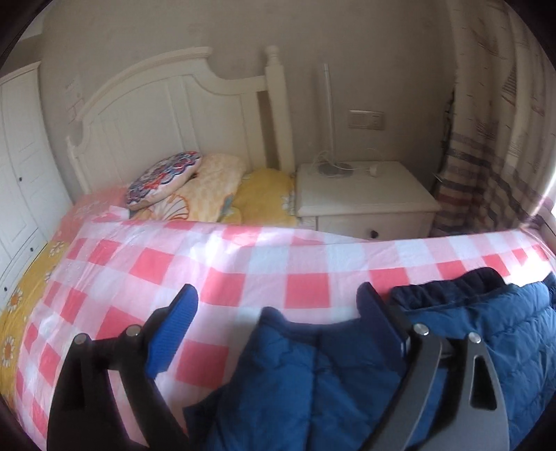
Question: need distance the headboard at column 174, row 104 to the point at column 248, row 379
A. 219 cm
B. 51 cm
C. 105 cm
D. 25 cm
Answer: C

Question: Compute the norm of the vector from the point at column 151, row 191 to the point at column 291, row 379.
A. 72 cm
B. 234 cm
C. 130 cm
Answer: A

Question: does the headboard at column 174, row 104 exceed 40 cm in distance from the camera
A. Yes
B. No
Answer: A

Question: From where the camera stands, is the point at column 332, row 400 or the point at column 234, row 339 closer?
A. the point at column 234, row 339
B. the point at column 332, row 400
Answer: B

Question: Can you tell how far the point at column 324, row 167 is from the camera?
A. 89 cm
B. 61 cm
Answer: A

